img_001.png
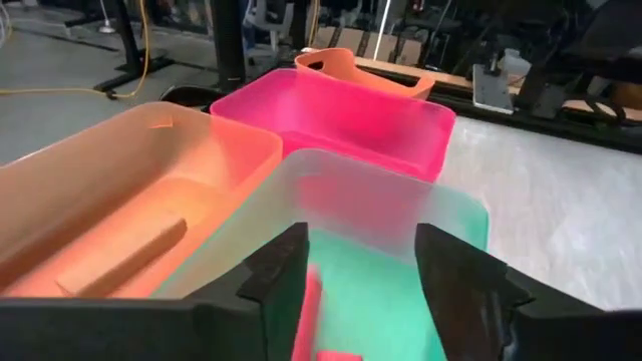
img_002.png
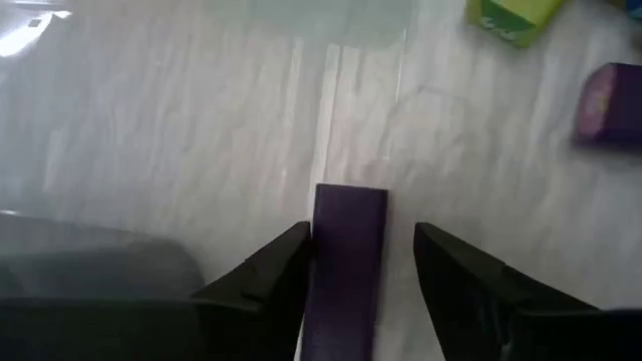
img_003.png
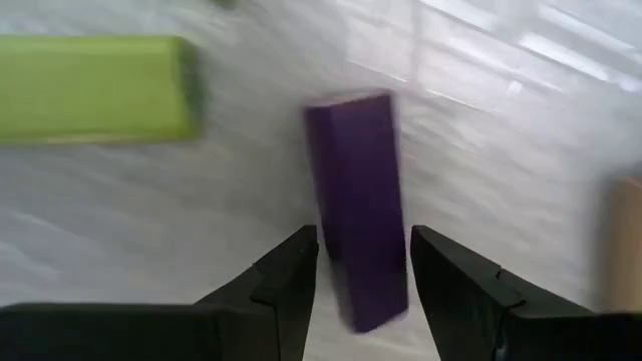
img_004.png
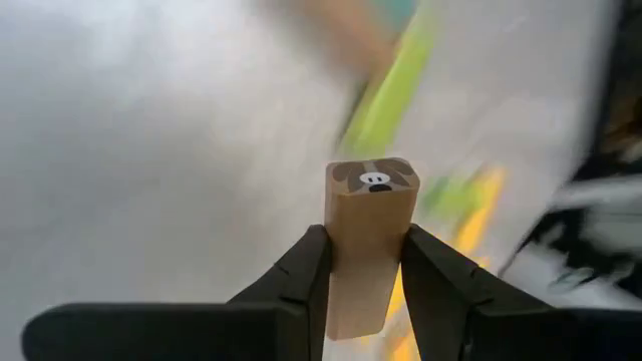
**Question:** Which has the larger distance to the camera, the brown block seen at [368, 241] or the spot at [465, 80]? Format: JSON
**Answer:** {"value": "spot at [465, 80]"}

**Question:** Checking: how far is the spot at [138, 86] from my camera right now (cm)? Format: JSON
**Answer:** {"value_cm": 10.8}

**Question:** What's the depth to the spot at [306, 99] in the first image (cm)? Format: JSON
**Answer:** {"value_cm": 35.7}

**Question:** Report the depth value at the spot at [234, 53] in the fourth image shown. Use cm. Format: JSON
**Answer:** {"value_cm": 12.4}

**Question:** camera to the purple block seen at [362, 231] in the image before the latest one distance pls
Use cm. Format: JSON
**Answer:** {"value_cm": 9.5}

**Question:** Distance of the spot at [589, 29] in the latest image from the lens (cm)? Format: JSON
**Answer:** {"value_cm": 38.0}

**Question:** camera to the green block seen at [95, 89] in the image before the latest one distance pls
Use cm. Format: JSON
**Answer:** {"value_cm": 7.4}

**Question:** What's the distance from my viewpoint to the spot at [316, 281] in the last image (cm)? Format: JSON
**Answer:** {"value_cm": 7.2}

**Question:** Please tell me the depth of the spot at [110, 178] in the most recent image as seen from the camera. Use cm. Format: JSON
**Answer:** {"value_cm": 11.0}

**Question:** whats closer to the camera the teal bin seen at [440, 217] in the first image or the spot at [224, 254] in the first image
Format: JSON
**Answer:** {"value": "spot at [224, 254] in the first image"}

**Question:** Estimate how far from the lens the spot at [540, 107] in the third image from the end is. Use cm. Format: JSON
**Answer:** {"value_cm": 10.8}

